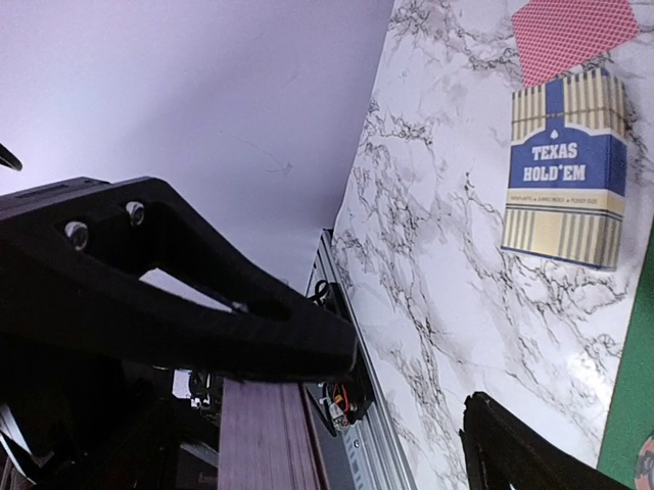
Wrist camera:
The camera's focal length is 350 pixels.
Question: Which has more distance from the camera: the surface at 272,188 or the blue-and-cream card box located at 565,175?
(A) the blue-and-cream card box located at 565,175
(B) the surface at 272,188
Answer: (B) the surface at 272,188

Question: Is the surface at 458,401 nearer to the camera than the surface at 511,407, or the other way round?
(A) the surface at 511,407
(B) the surface at 458,401
Answer: (A) the surface at 511,407

Question: From the blue-and-cream card box located at 565,175, how far is the surface at 134,200?
(A) 9.2 centimeters
(B) 17.0 centimeters
Answer: (B) 17.0 centimeters

Question: How far is the surface at 248,296 from me, looking through this camera?
(A) 2.4 centimeters
(B) 1.3 centimeters
(C) 4.4 centimeters
(D) 8.2 centimeters
Answer: (D) 8.2 centimeters

Question: What's farther from the viewpoint: the surface at 345,428 or the surface at 134,200?
(A) the surface at 345,428
(B) the surface at 134,200
Answer: (A) the surface at 345,428

